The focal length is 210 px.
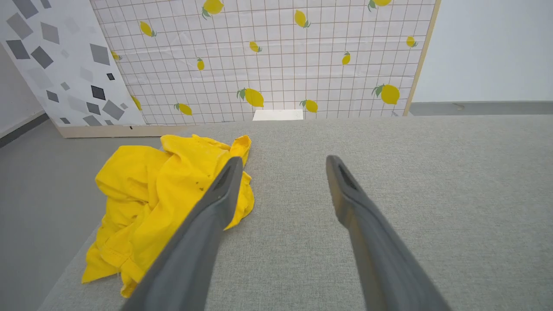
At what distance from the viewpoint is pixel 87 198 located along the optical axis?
2.682ft

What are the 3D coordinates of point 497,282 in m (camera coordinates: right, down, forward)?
(0.206, 0.126, 0.179)

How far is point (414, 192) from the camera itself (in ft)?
0.870

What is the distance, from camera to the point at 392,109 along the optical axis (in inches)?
37.21

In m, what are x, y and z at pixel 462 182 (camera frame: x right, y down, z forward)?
(0.250, 0.047, 0.273)

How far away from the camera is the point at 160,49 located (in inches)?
33.34

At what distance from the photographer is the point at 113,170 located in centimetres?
21.5

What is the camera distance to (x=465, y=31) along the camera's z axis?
894 mm

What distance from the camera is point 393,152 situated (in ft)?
1.091

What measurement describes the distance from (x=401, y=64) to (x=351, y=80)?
19.9 cm

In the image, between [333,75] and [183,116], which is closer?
[333,75]

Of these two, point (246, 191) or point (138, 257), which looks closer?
point (138, 257)

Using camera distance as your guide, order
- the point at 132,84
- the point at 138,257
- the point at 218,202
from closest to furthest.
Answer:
the point at 218,202 < the point at 138,257 < the point at 132,84

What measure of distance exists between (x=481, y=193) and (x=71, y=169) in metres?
1.428

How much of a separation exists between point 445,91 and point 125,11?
149.3 cm

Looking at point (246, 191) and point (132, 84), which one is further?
point (132, 84)

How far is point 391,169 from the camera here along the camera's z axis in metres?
0.301

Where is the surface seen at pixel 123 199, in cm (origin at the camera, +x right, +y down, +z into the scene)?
(-15.6, 5.4, 21.2)

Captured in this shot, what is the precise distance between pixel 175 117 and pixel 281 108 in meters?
0.526

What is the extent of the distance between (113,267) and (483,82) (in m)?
1.538

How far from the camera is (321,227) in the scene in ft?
0.782

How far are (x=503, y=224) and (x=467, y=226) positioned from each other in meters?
0.042

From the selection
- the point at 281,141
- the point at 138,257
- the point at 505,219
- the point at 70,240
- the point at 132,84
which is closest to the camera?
the point at 138,257
